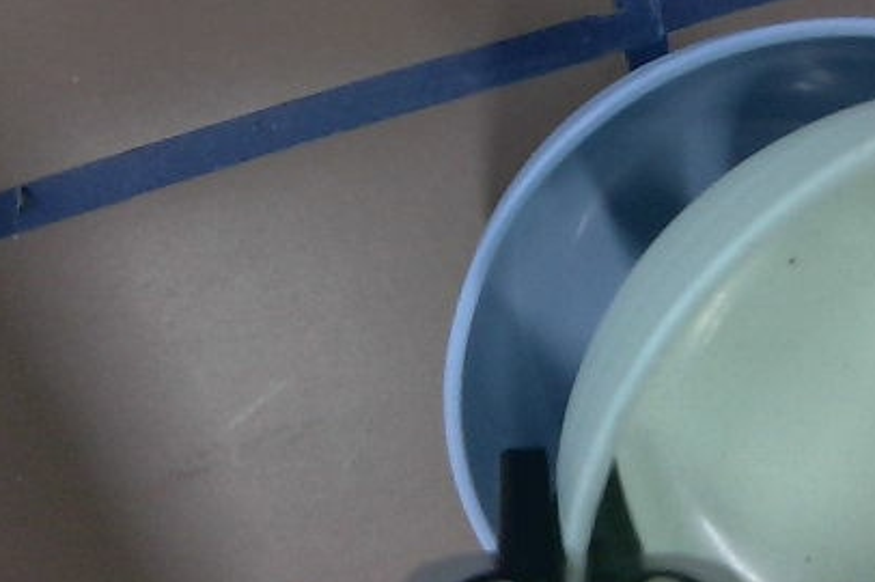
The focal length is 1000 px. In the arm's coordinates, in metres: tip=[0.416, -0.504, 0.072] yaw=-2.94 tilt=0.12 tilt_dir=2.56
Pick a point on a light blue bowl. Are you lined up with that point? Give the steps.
Light blue bowl: at (641, 151)
Where the gripper would land: (512, 370)
Offset right in the image ≈ 0.029 m
Offset up in the image ≈ 0.045 m
Image right, in the arm's axes = (cos(yaw), sin(yaw)) = (cos(-2.94), sin(-2.94)) = (-0.980, -0.200)
Image up, in the arm's axes = (-sin(yaw), cos(yaw)) = (0.200, -0.980)
Move = offset right × image right + offset up × image up = 0.029 × (-0.980, -0.200) + 0.045 × (0.200, -0.980) = (-0.019, -0.050) m
Target = tip + move = (0.416, -0.504) + (-0.019, -0.050) = (0.397, -0.554) m
Distance to move = √((-0.019)² + (-0.050)²) = 0.053 m
Lined up (within 0.02 m)? 0.053 ≥ 0.02, so no
